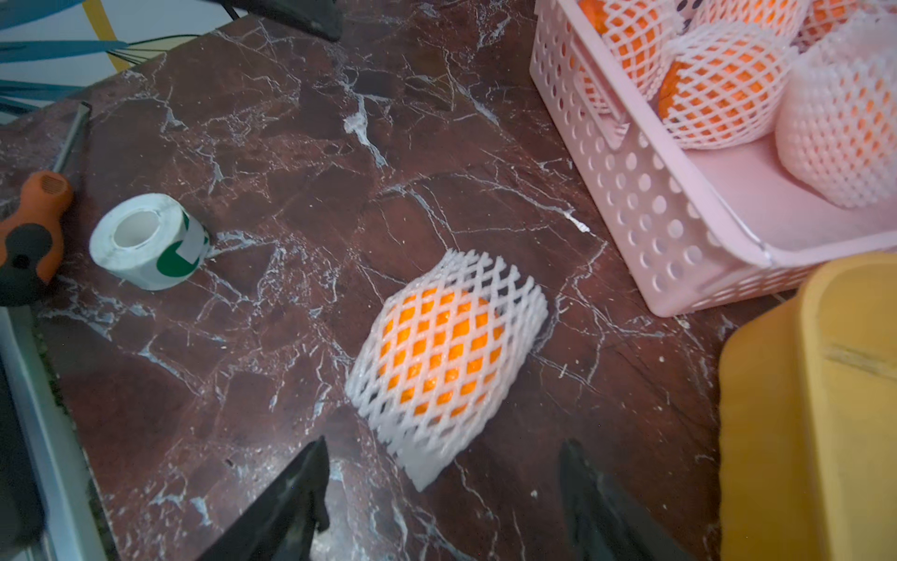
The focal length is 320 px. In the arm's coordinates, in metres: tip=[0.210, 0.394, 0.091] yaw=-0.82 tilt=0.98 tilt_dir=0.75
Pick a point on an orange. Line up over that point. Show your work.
Orange: pixel (446, 320)
Going straight down, the gripper lands at: (441, 460)
Offset right in the image ≈ 0.002 m
Offset up in the image ≈ 0.053 m
Image right, in the arm's axes = (cos(yaw), sin(yaw)) = (cos(-0.82), sin(-0.82)) = (0.682, -0.731)
Image up, in the arm's axes = (-sin(yaw), cos(yaw)) = (0.731, 0.682)
Move = offset right × image right + offset up × image up = 0.002 × (0.682, -0.731) + 0.053 × (0.731, 0.682) = (0.040, 0.035) m
Target = tip + move = (0.210, 0.394) + (0.040, 0.035) = (0.250, 0.429) m
Distance to move = √(0.040² + 0.035²) = 0.053 m
Lined up before moving (within 0.02 m)? 0.053 ≥ 0.02, so no
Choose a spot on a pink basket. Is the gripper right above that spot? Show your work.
Pink basket: pixel (721, 230)
Going straight down, the gripper lands at: (441, 460)
Offset right in the image ≈ 0.108 m
Offset up in the image ≈ 0.073 m
Image right, in the arm's axes = (cos(yaw), sin(yaw)) = (cos(-0.82), sin(-0.82)) = (0.682, -0.731)
Image up, in the arm's axes = (-sin(yaw), cos(yaw)) = (0.731, 0.682)
Move = offset right × image right + offset up × image up = 0.108 × (0.682, -0.731) + 0.073 × (0.731, 0.682) = (0.127, -0.029) m
Target = tip + move = (0.210, 0.394) + (0.127, -0.029) = (0.337, 0.365) m
Distance to move = √(0.127² + (-0.029)²) = 0.130 m
Lined up (within 0.02 m)? 0.130 ≥ 0.02, so no
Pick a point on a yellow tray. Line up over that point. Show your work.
Yellow tray: pixel (808, 365)
Going straight down, the gripper lands at: (441, 460)
Offset right in the image ≈ 0.137 m
Offset up in the image ≈ 0.030 m
Image right, in the arm's axes = (cos(yaw), sin(yaw)) = (cos(-0.82), sin(-0.82)) = (0.682, -0.731)
Image up, in the arm's axes = (-sin(yaw), cos(yaw)) = (0.731, 0.682)
Move = offset right × image right + offset up × image up = 0.137 × (0.682, -0.731) + 0.030 × (0.731, 0.682) = (0.115, -0.080) m
Target = tip + move = (0.210, 0.394) + (0.115, -0.080) = (0.325, 0.314) m
Distance to move = √(0.115² + (-0.080)²) = 0.140 m
Lined up before moving (within 0.02 m)? 0.140 ≥ 0.02, so no
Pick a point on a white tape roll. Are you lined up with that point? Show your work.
White tape roll: pixel (147, 238)
Going straight down, the gripper lands at: (441, 460)
Offset right in the image ≈ -0.188 m
Offset up in the image ≈ 0.114 m
Image right, in the arm's axes = (cos(yaw), sin(yaw)) = (cos(-0.82), sin(-0.82)) = (0.682, -0.731)
Image up, in the arm's axes = (-sin(yaw), cos(yaw)) = (0.731, 0.682)
Move = offset right × image right + offset up × image up = -0.188 × (0.682, -0.731) + 0.114 × (0.731, 0.682) = (-0.045, 0.215) m
Target = tip + move = (0.210, 0.394) + (-0.045, 0.215) = (0.165, 0.609) m
Distance to move = √((-0.045)² + 0.215²) = 0.220 m
Lined up (within 0.02 m)? 0.220 ≥ 0.02, so no
